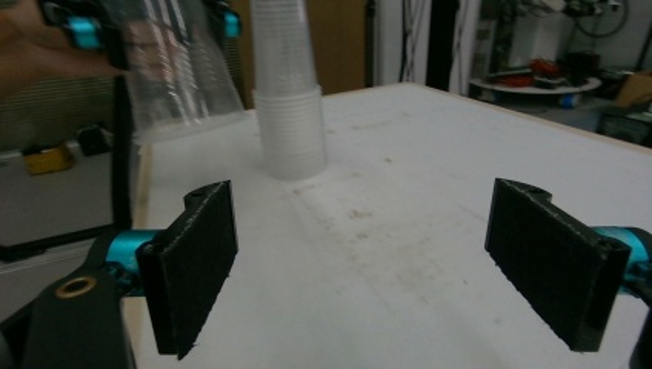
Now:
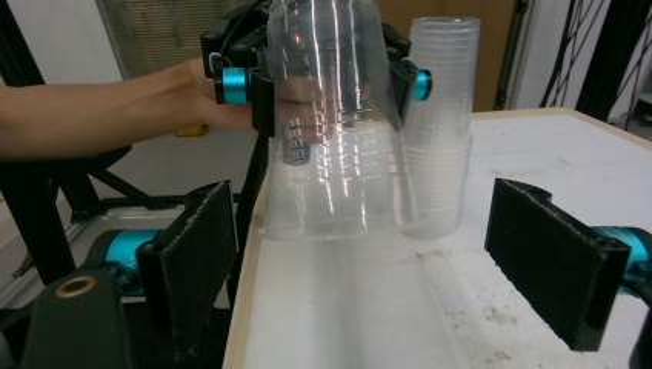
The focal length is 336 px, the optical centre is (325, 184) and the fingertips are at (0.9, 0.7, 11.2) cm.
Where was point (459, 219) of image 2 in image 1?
[325, 163]
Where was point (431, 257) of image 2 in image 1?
[305, 190]
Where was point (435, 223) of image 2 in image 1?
[305, 164]
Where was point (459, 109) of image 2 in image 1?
[303, 62]
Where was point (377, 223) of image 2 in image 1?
[216, 114]
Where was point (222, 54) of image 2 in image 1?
[60, 5]
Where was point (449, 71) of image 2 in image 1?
[286, 30]
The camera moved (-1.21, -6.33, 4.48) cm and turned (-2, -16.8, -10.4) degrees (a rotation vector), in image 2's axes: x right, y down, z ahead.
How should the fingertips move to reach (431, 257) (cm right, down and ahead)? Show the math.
Match in image 1: (305, 190)
Lens distortion: small
With the camera's turn undone = (305, 190) rotated by (2, 16.8, 10.4) degrees = (405, 184)
Disparity in y = 184 - 257 = -73 px
Pixels from centre = 184 - 184 = 0 px
Depth = (focal length × move down - pixels from centre × move ahead) / disparity = (336 × (-6.33) - 0 × 4.48) / (-73) = (-2126.88 - 0) / (-73) = -2126.88 / (-73) = 29.1 cm
Right of the camera = (x - centre x) × depth / focal length = (431 - 325) × 29.1 / 336 = 9.2 cm
Down from the camera = (y - centre y) × depth / focal length = (257 - 184) × 29.1 / 336 = 6.3 cm
From the fingertips = (right, down, depth) - fingertips = (9.2, 6.3, 29.1) - (0.9, 0.7, 11.2) = (8.3, 5.6, 17.9) cm
Between the fingers? no
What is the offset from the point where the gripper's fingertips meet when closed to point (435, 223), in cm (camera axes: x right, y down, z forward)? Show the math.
Match in image 1: (305, 164)
Lens distortion: small
With the camera's turn undone = (305, 164) rotated by (2, 16.8, 10.4) degrees = (410, 157)
Disparity in y = 157 - 223 = -66 px
Pixels from centre = 157 - 184 = -27 px
Depth = (focal length × move down - pixels from centre × move ahead) / disparity = (336 × (-6.33) - (-27) × 4.48) / (-66) = (-2126.88 - (-120.96)) / (-66) = -2005.92 / (-66) = 30.4 cm
Right of the camera = (x - centre x) × depth / focal length = (435 - 325) × 30.4 / 336 = 10.0 cm
Down from the camera = (y - centre y) × depth / focal length = (223 - 184) × 30.4 / 336 = 3.5 cm
From the fingertips = (right, down, depth) - fingertips = (10.0, 3.5, 30.4) - (0.9, 0.7, 11.2) = (9.1, 2.8, 19.2) cm
Between the fingers? no
